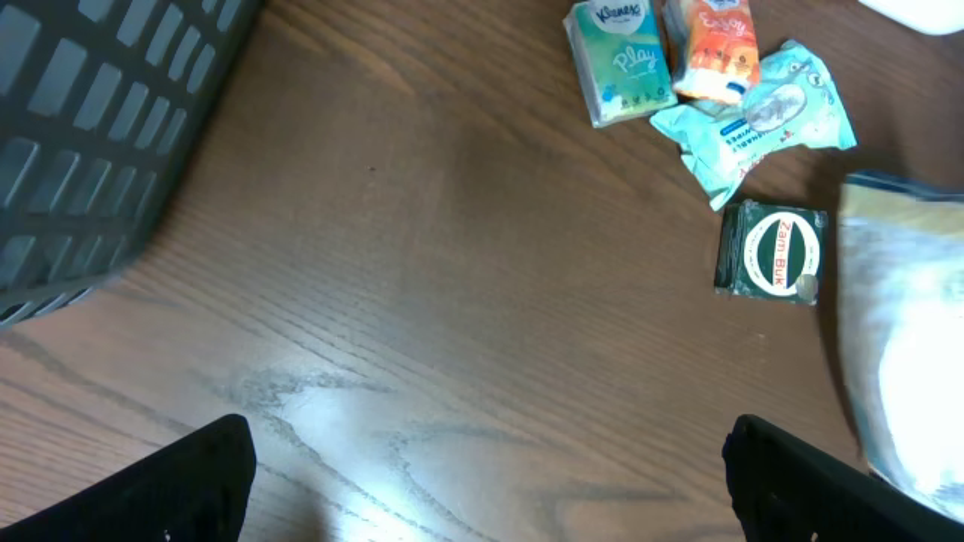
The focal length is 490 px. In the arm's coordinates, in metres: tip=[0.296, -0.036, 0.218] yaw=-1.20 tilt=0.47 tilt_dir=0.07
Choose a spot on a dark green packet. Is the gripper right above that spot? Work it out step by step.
Dark green packet: pixel (771, 238)
Where the gripper would land: (433, 319)
Gap right in the picture ≈ 0.221 m
Gap up in the picture ≈ 0.056 m
Picture right, in the arm's axes = (cos(yaw), sin(yaw)) = (cos(-1.20), sin(-1.20)) = (0.362, -0.932)
Picture up, in the arm's axes = (-sin(yaw), cos(yaw)) = (0.932, 0.362)
Move = gap right × picture right + gap up × picture up = 0.221 × (0.362, -0.932) + 0.056 × (0.932, 0.362) = (0.132, -0.186) m
Goal = tip + move = (0.296, -0.036) + (0.132, -0.186) = (0.428, -0.222) m
Distance to move = √(0.132² + (-0.186)²) = 0.228 m
Lined up (within 0.02 m)? 0.228 ≥ 0.02, so no
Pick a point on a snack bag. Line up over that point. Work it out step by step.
Snack bag: pixel (708, 23)
Where the gripper would land: (433, 319)
Gap right in the picture ≈ 0.161 m
Gap up in the picture ≈ 0.182 m
Picture right, in the arm's axes = (cos(yaw), sin(yaw)) = (cos(-1.20), sin(-1.20)) = (0.362, -0.932)
Picture up, in the arm's axes = (-sin(yaw), cos(yaw)) = (0.932, 0.362)
Move = gap right × picture right + gap up × picture up = 0.161 × (0.362, -0.932) + 0.182 × (0.932, 0.362) = (0.228, -0.084) m
Goal = tip + move = (0.296, -0.036) + (0.228, -0.084) = (0.524, -0.120) m
Distance to move = √(0.228² + (-0.084)²) = 0.243 m
Already lined up (within 0.02 m)? 0.243 ≥ 0.02, so no
